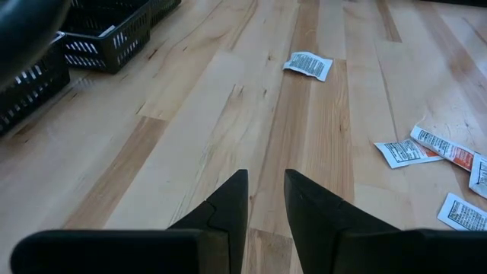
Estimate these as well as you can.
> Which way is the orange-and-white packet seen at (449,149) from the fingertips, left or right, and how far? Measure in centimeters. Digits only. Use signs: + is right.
18.2
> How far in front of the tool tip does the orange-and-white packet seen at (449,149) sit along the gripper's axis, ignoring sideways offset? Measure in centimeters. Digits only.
11.7
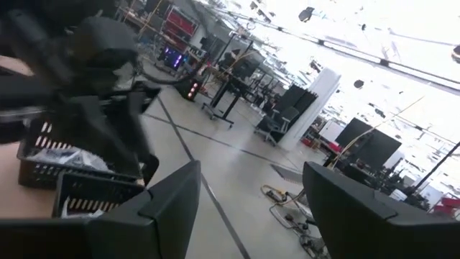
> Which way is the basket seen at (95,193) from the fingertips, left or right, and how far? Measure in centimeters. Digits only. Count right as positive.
-19.5
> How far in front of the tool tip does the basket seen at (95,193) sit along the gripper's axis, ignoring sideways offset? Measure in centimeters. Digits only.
17.1
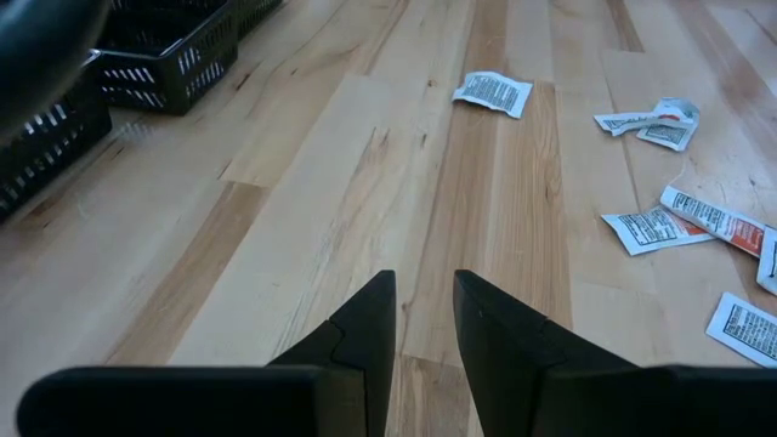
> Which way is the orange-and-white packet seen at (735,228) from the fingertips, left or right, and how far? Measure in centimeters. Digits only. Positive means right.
18.8
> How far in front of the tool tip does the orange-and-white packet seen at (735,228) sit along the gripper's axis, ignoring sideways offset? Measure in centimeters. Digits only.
11.3
